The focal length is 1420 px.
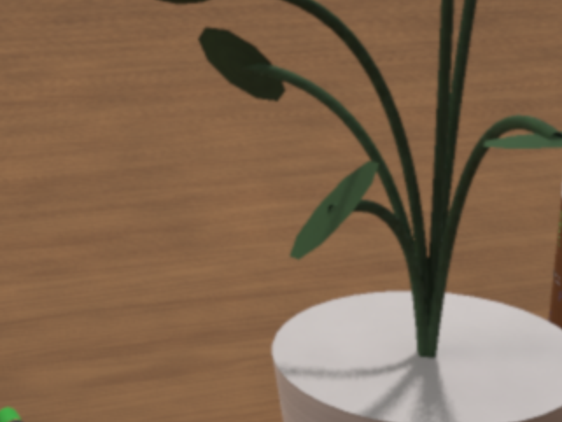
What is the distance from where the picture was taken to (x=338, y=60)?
4.236 feet

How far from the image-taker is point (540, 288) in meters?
0.80

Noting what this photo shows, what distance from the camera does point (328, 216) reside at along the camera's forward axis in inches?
16.89

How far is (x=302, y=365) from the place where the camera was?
0.48 meters

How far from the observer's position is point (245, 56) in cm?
47.8

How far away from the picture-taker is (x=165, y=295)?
0.78m

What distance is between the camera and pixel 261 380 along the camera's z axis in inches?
26.91

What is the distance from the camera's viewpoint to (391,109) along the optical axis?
443 millimetres

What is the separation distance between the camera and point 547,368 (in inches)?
18.96
